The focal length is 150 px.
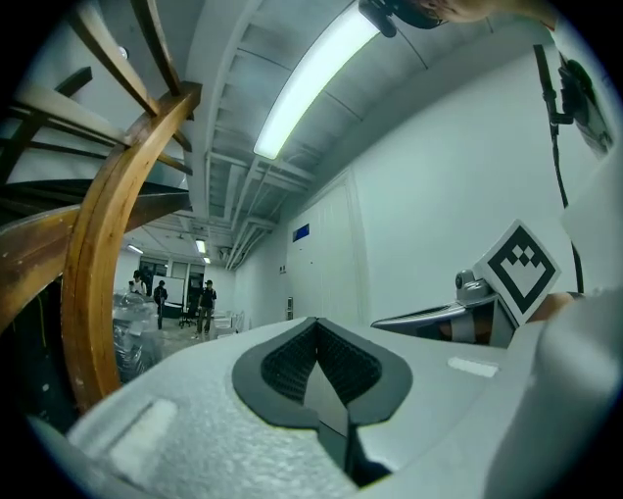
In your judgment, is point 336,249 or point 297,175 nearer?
point 336,249

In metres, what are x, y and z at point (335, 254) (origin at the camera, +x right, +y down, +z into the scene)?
(0.170, 0.035, 1.038)

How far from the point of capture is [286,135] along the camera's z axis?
34.00 inches

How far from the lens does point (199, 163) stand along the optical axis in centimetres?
108.5

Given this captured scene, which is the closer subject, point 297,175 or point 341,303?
point 341,303

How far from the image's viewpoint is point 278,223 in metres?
2.19

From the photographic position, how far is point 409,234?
63.8cm

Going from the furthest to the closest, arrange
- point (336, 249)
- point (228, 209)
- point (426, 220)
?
1. point (228, 209)
2. point (336, 249)
3. point (426, 220)

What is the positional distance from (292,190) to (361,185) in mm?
880

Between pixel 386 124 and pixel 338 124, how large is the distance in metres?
0.45

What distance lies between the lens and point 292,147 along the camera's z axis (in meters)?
1.23

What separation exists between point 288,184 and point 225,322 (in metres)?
4.13

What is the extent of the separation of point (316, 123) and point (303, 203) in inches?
32.41

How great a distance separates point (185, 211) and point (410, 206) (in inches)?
108.44

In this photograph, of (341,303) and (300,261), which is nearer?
(341,303)

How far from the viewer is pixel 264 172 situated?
1296mm

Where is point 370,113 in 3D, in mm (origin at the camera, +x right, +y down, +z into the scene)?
(486, -1123, 903)

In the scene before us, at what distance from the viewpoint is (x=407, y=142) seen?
0.67m

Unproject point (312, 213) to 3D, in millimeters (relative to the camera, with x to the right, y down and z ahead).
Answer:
(13, -336, 1343)

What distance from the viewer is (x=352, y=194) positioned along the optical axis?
989 mm

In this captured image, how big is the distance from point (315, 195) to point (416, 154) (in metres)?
0.92

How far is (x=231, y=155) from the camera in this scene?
4.237 feet

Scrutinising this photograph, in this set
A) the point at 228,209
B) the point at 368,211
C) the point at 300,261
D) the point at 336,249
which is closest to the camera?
the point at 368,211
